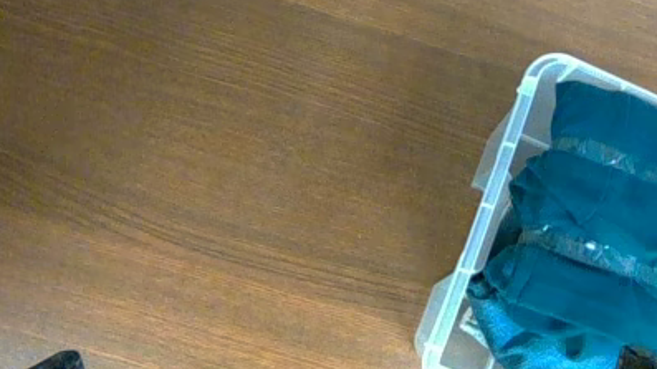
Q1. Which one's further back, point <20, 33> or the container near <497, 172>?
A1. Point <20, 33>.

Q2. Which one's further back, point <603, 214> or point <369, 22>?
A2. Point <369, 22>.

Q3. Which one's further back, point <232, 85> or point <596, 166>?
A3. Point <232, 85>.

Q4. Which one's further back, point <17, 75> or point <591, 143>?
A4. Point <17, 75>.

